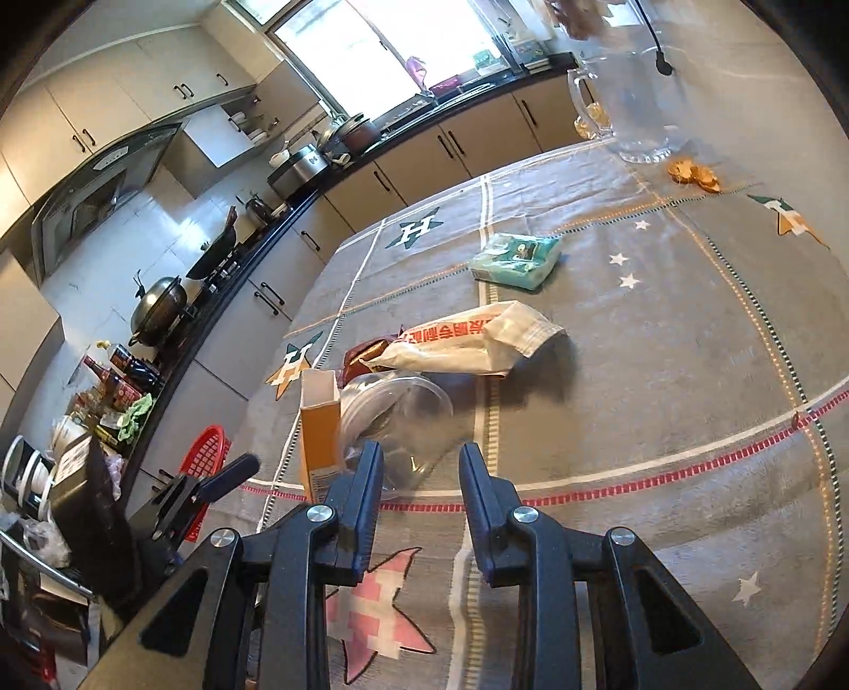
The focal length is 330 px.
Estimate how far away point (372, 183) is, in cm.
145.9
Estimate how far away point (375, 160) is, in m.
1.35
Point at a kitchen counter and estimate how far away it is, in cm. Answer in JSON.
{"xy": [213, 298], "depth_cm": 106.2}
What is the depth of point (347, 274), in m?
0.51
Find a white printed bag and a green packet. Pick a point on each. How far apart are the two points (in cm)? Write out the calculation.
White printed bag: at (467, 345), depth: about 19.5 cm
Green packet: at (518, 258), depth: about 26.3 cm
Difference in the image plane: about 10.0 cm
Depth difference = 26.3 - 19.5 = 6.8 cm
Total distance = sqrt(difference in the image plane^2 + depth difference^2) = sqrt(10.0^2 + 6.8^2) = 12.1 cm
